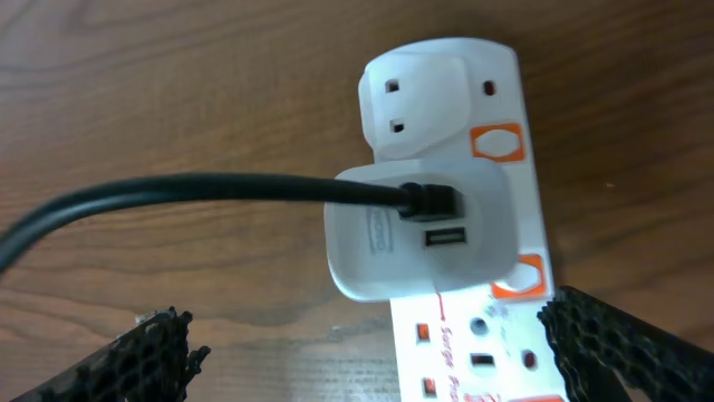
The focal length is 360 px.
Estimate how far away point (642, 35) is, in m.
0.15
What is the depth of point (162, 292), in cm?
23.1
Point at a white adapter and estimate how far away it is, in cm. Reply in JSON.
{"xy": [395, 257], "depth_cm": 12.2}
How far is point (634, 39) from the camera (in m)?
0.15
